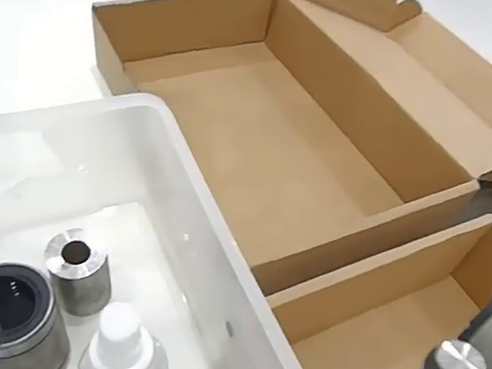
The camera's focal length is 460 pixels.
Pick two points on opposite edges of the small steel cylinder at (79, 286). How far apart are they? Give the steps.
True size ≈ 6.0 cm
Edges: (72, 230), (84, 317)
Size in the image = sqrt((84 - 72)^2 + (317 - 230)^2) = 88 px
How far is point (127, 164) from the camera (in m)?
0.352
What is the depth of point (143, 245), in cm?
35.7
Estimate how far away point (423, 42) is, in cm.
60.1
